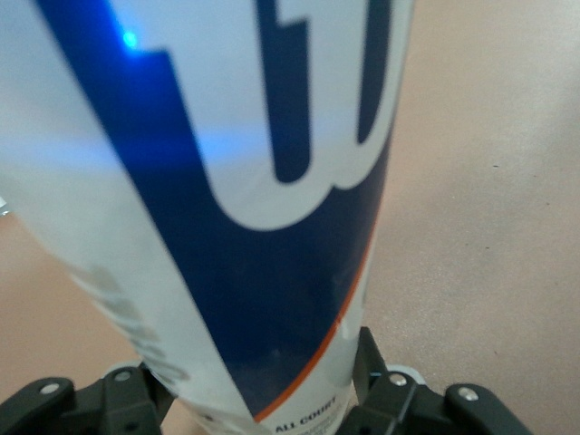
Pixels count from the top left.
The straight-line distance between the gripper tips and the can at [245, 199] is 13.0 cm.
